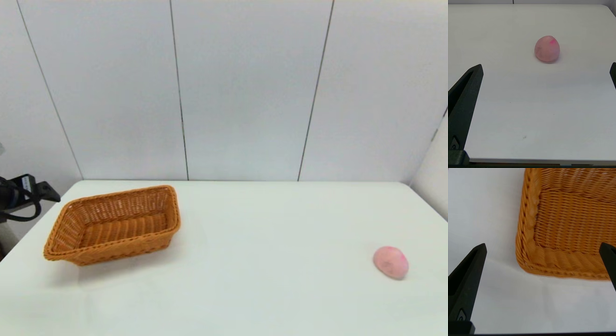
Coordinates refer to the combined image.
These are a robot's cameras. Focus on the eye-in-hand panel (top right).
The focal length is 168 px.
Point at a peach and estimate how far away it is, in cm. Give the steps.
Position in the image: (547, 49)
Opposite edges: (546, 62), (548, 35)
Size in pixels = sqrt((548 - 546)^2 + (62 - 35)^2) = 27 px
True size: about 6.3 cm
Depth = focal length * true size / size in pixels = 168 * 6.3 / 27 = 39.2 cm
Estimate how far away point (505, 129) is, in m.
0.266
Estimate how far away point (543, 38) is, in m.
0.390
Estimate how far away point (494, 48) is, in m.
0.437
